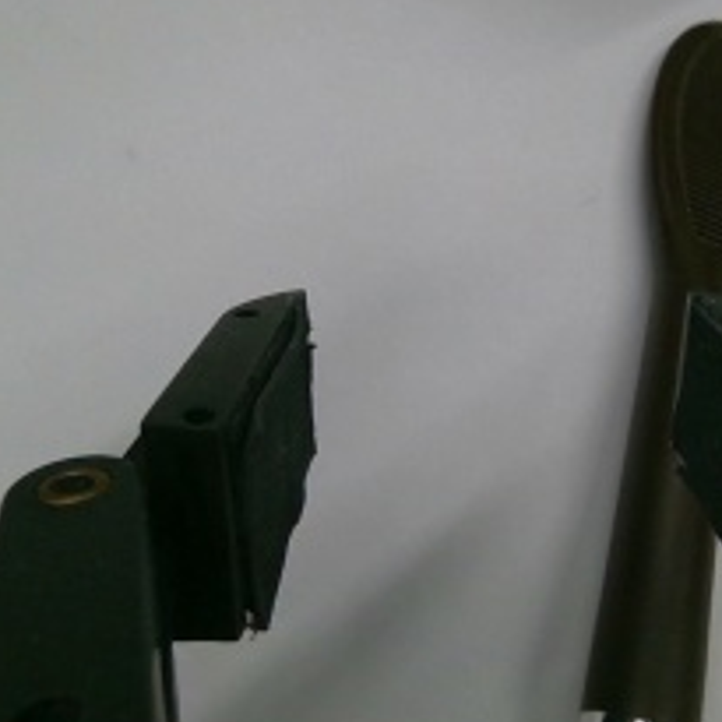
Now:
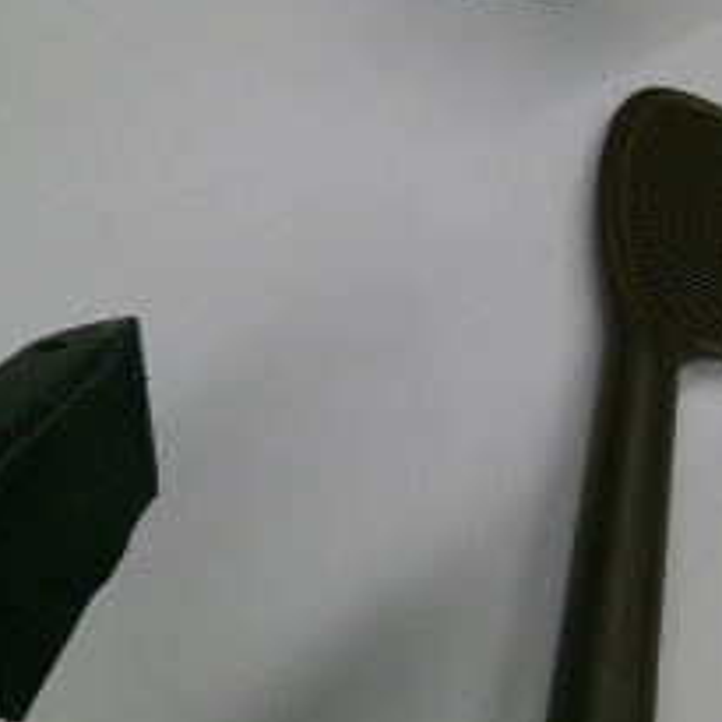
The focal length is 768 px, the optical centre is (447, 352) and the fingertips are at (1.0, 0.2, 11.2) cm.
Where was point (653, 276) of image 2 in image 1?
[712, 219]
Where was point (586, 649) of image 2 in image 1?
[630, 607]
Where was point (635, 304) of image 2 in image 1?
[690, 247]
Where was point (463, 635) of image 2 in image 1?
[500, 590]
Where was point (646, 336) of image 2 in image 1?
[700, 280]
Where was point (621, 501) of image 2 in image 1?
[672, 450]
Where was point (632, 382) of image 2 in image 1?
[679, 326]
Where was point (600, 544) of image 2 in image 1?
[649, 495]
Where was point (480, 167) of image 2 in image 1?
[525, 105]
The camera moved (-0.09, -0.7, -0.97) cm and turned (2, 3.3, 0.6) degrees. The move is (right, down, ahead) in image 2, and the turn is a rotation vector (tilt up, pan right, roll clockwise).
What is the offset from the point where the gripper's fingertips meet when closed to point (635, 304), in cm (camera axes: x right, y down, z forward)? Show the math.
In image 1: (690, 247)
Lens distortion: small
With the camera's turn undone = (690, 247) rotated by (-2, -3.3, -0.6) degrees = (640, 273)
Disparity in y = 273 - 304 = -31 px
Pixels from centre = 273 - 352 = -79 px
Depth = (focal length × move down - pixels from centre × move ahead) / disparity = (768 × (-0.7) - (-79) × (-0.97)) / (-31) = (-537.6 - 76.63) / (-31) = -614.23 / (-31) = 19.8 cm
Right of the camera = (x - centre x) × depth / focal length = (635 - 447) × 19.8 / 768 = 4.8 cm
Down from the camera = (y - centre y) × depth / focal length = (304 - 352) × 19.8 / 768 = -1.2 cm
From the fingertips = (right, down, depth) - fingertips = (4.8, -1.2, 19.8) - (1.0, 0.2, 11.2) = (3.8, -1.4, 8.6) cm
Is that point where the fingertips would close? no
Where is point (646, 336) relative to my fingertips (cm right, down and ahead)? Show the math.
In image 1: (700, 280)
Lens distortion: small
With the camera's turn undone = (700, 280) rotated by (-2, -3.3, -0.6) degrees = (651, 306)
Disparity in y = 306 - 336 = -30 px
Pixels from centre = 306 - 352 = -46 px
Depth = (focal length × move down - pixels from centre × move ahead) / disparity = (768 × (-0.7) - (-46) × (-0.97)) / (-30) = (-537.6 - 44.62) / (-30) = -582.22 / (-30) = 19.4 cm
Right of the camera = (x - centre x) × depth / focal length = (646 - 447) × 19.4 / 768 = 5.0 cm
Down from the camera = (y - centre y) × depth / focal length = (336 - 352) × 19.4 / 768 = -0.4 cm
From the fingertips = (right, down, depth) - fingertips = (5.0, -0.4, 19.4) - (1.0, 0.2, 11.2) = (4.0, -0.6, 8.2) cm
Is that point where the fingertips would close? no
